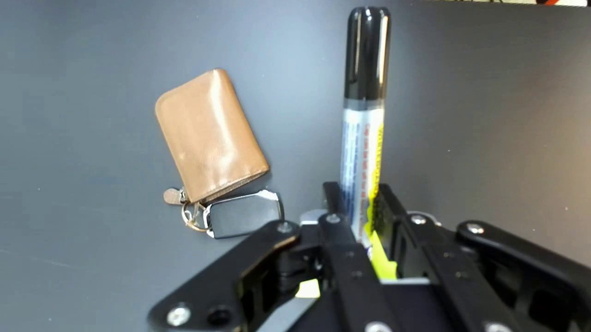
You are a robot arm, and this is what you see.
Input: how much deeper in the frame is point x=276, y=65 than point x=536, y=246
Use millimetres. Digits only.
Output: 227
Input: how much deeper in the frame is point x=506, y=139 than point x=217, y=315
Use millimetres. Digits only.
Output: 223
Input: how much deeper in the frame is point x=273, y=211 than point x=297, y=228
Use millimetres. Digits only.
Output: 186
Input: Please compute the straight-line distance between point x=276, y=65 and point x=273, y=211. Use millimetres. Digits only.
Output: 145
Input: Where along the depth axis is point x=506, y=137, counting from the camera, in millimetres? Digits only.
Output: 307
